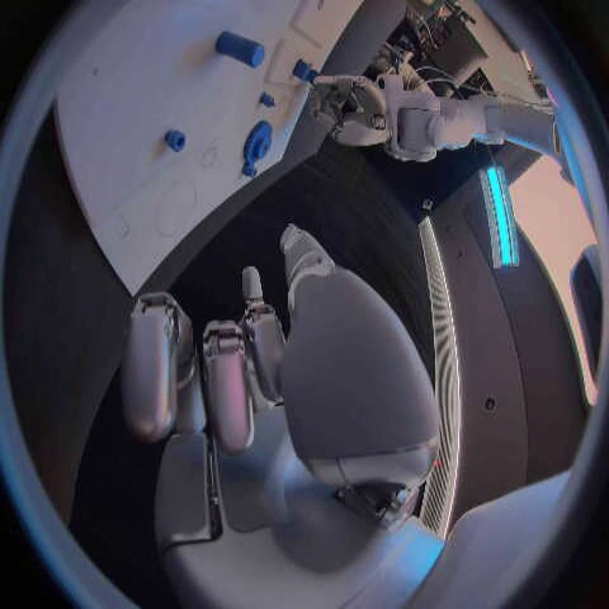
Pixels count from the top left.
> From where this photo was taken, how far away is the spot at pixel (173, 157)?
~11.5cm
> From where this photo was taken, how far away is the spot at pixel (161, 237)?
~16.6cm
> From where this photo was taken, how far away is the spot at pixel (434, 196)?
~205.4cm
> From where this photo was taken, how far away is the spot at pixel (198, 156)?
~14.7cm
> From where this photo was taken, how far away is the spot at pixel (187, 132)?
~11.0cm
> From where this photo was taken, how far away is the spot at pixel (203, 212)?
~22.7cm
